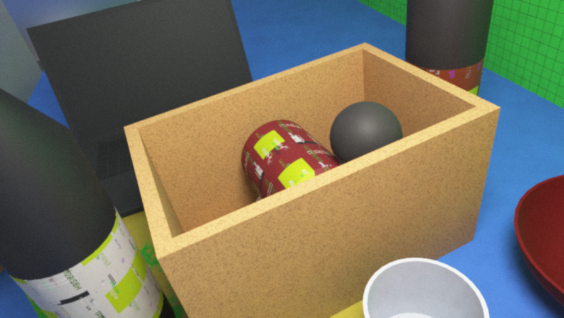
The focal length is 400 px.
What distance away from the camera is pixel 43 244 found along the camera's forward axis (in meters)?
0.27

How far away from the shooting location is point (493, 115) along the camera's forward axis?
339mm

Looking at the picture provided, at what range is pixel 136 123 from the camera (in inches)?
16.38

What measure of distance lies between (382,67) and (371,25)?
0.59 meters

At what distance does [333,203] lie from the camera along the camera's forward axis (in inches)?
12.14

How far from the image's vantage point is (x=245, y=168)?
450 mm

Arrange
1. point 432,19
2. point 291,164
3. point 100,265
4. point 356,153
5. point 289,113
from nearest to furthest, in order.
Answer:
1. point 100,265
2. point 356,153
3. point 291,164
4. point 432,19
5. point 289,113

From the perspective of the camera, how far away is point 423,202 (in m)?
0.36

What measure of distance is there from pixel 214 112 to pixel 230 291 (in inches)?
7.96

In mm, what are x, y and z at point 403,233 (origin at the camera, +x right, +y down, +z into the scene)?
(115, 70, 372)

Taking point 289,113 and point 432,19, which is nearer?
point 432,19

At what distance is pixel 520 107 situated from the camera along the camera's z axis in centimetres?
62.1

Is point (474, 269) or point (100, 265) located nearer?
point (100, 265)

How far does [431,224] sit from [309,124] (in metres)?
0.19

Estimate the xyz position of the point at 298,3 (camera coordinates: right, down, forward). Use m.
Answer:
(0.052, -0.483, 1.230)

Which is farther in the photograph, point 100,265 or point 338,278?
point 338,278

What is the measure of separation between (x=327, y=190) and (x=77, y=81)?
1.888 feet

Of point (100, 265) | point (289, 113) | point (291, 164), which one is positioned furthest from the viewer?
point (289, 113)

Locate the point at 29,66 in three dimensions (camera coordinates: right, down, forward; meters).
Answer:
(-0.851, -0.310, 1.331)

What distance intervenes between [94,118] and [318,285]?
1.788ft

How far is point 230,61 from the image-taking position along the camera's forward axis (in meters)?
0.74

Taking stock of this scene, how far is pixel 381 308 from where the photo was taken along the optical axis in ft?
1.18

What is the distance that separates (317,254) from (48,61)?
597 mm
